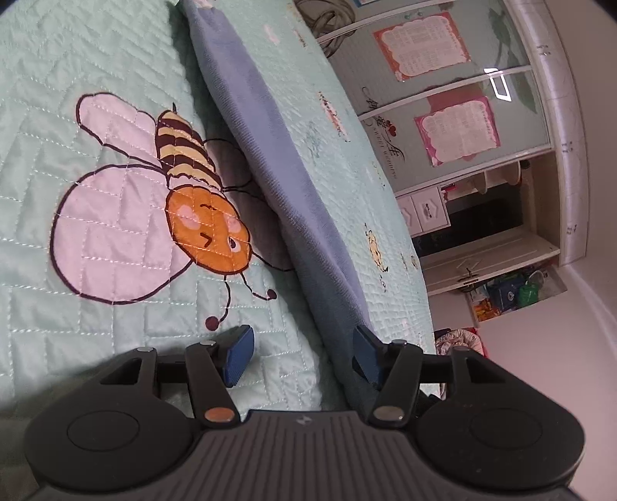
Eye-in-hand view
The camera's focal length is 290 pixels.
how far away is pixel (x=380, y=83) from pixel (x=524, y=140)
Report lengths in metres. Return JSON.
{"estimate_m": 1.29}

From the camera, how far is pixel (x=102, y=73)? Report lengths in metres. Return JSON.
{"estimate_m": 0.10}

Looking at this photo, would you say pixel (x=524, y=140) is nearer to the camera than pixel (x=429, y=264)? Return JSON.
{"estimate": true}

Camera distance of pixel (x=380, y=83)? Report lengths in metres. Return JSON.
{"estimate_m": 1.78}

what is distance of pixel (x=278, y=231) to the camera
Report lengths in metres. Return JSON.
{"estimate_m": 0.24}

